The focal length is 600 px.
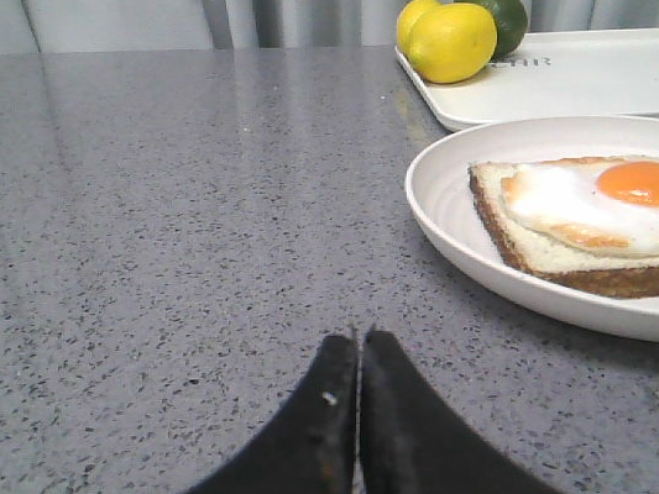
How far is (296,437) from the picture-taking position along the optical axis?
0.081 meters

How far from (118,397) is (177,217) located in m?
0.130

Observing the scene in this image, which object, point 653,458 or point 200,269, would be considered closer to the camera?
point 653,458

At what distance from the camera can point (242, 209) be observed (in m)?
0.325

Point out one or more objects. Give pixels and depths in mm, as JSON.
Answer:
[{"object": "egg-topped sandwich", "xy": [620, 222], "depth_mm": 241}]

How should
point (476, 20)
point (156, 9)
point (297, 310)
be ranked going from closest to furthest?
point (297, 310), point (476, 20), point (156, 9)

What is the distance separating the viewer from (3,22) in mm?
652

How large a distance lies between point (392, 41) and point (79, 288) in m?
0.513

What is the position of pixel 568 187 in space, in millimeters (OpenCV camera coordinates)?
(106, -27, 266)

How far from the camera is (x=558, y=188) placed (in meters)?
0.266

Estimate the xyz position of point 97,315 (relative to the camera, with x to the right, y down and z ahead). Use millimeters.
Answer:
(-92, 27, 247)

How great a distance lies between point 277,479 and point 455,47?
18.08 inches

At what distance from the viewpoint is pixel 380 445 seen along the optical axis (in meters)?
0.090

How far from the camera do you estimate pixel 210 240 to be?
29.7 cm

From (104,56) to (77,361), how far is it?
0.521m

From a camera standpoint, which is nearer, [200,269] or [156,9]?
[200,269]

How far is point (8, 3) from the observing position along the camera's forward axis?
0.644m

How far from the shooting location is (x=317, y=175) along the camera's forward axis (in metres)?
0.360
